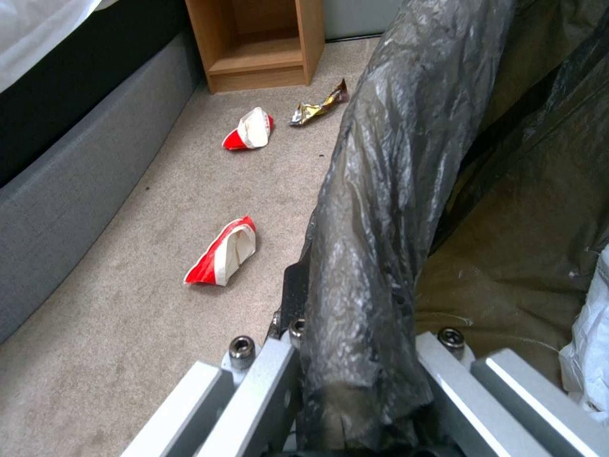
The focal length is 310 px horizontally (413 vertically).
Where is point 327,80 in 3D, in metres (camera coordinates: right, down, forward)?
(0.079, -0.382, 1.039)

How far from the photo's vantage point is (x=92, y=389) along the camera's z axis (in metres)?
0.493

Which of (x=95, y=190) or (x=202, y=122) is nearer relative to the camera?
(x=95, y=190)

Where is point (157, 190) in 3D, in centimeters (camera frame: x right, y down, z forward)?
(-37.0, -8.0, 78.6)

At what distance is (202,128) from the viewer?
3.089ft

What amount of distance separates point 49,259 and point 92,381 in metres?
0.222

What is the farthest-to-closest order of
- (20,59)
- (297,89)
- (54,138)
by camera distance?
(297,89)
(54,138)
(20,59)

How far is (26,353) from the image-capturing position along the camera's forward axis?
0.542 meters

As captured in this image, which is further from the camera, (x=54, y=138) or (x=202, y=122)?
(x=202, y=122)

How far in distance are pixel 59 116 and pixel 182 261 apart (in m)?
0.314

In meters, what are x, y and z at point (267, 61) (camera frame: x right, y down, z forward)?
(-0.121, -0.426, 1.033)

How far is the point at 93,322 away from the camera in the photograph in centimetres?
56.9

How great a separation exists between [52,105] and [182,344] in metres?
0.426

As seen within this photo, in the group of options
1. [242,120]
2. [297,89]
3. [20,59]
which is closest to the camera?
[20,59]

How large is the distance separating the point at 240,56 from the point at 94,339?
831 millimetres

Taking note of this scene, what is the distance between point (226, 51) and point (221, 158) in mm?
461

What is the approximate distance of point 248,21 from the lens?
4.001 feet

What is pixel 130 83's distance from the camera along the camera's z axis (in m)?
0.759

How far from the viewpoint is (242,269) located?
0.609 metres

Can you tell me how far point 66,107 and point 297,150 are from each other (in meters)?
0.502

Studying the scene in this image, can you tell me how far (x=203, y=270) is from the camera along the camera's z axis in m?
0.570

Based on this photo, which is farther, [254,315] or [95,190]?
[95,190]

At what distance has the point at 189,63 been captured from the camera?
100.3cm
